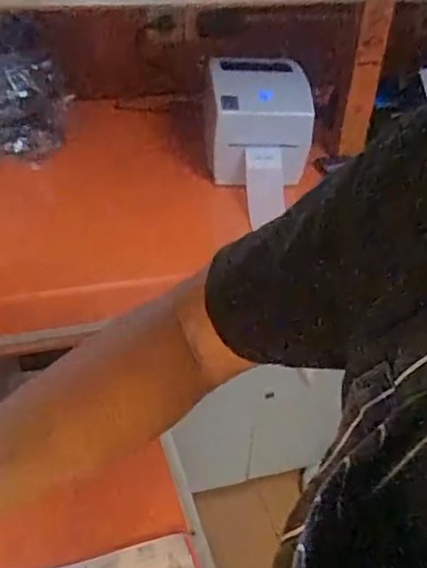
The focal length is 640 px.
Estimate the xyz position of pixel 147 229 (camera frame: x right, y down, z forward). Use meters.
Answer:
(-0.161, -0.134, 1.556)

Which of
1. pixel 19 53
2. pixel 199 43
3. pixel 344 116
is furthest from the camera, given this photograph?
pixel 199 43

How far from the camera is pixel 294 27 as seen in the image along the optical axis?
154.0cm

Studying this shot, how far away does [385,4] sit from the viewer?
1.116 metres

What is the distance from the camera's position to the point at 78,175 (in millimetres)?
1329

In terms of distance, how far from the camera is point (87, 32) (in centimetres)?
118.6

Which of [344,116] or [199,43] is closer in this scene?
[344,116]

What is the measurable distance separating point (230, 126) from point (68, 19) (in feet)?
1.138

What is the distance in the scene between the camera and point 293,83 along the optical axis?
115.4 cm

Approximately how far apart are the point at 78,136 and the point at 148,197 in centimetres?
27.7

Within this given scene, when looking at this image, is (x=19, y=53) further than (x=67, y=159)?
No

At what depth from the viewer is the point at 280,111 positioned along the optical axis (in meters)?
1.120

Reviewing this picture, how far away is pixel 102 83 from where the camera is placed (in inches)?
52.49

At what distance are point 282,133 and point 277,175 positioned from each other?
0.075m

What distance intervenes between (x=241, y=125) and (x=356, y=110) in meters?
0.263

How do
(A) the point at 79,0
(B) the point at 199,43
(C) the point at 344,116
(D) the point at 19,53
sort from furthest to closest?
1. (B) the point at 199,43
2. (C) the point at 344,116
3. (D) the point at 19,53
4. (A) the point at 79,0

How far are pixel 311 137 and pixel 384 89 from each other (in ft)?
0.650

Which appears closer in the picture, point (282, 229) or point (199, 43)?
point (282, 229)

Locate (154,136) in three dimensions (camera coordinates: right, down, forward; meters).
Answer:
(-0.134, -0.334, 1.443)

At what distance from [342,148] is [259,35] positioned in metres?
0.463

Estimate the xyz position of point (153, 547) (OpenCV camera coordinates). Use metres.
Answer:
(-0.065, 0.285, 0.678)

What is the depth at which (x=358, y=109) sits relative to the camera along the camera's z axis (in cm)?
122.4

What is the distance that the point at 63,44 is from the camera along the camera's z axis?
1.179 meters
